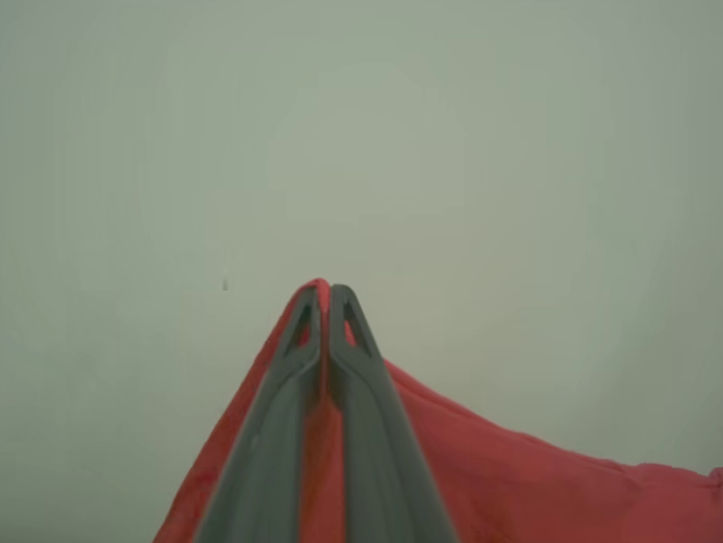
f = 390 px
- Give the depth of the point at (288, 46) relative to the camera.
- The depth is 35.0 cm.
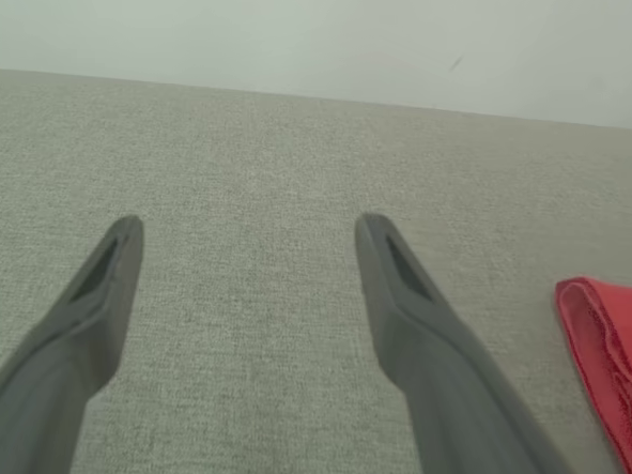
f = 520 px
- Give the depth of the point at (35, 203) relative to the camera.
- The depth is 25.3 cm.
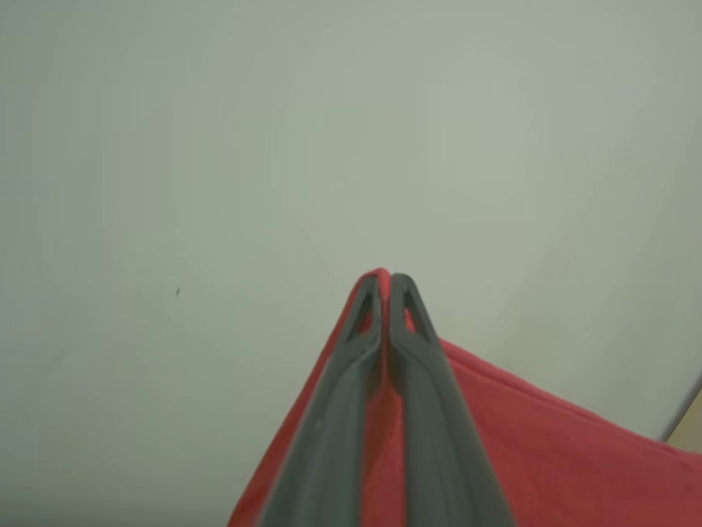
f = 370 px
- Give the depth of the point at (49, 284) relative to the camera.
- The depth is 39.6 cm.
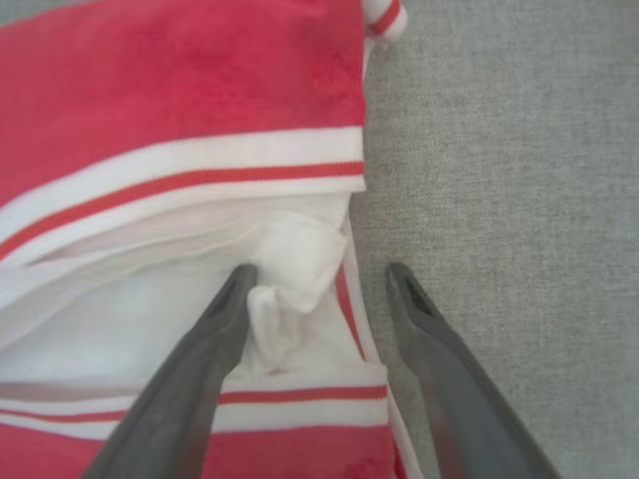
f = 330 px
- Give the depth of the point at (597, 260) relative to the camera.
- The depth is 9.5 cm.
